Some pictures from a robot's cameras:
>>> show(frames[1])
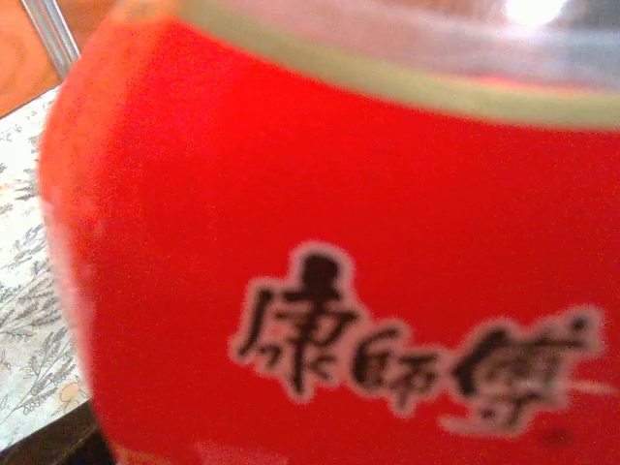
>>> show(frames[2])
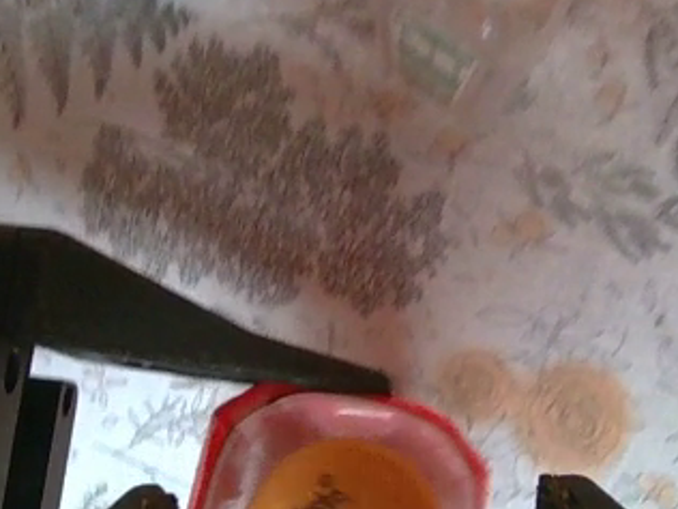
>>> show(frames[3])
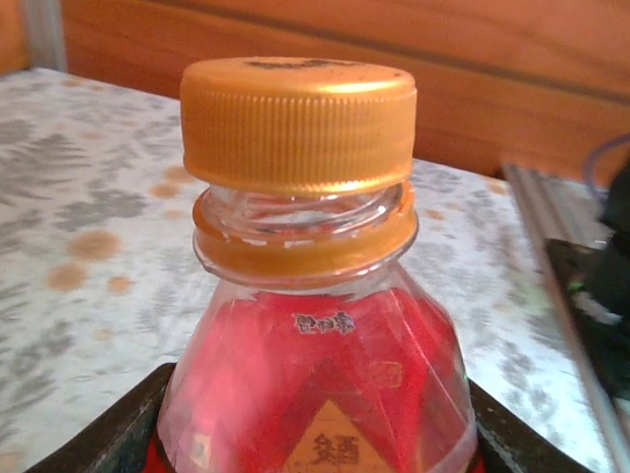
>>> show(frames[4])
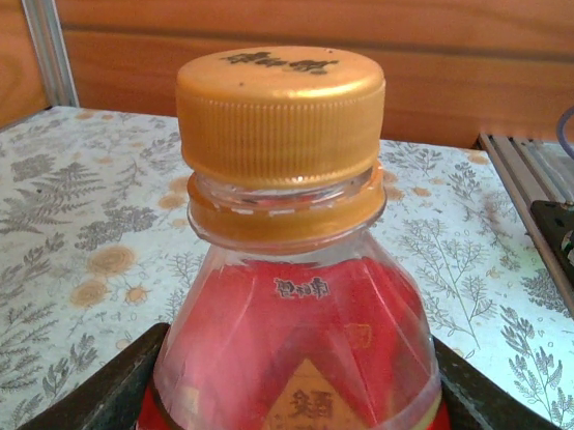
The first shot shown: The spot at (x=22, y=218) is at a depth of 0.363 m.
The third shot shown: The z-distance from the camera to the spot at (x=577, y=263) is 0.460 m.
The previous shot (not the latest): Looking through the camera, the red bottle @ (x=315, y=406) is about 0.061 m away.
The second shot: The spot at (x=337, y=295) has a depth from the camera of 0.341 m.
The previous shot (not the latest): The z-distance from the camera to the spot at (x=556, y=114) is 0.625 m.
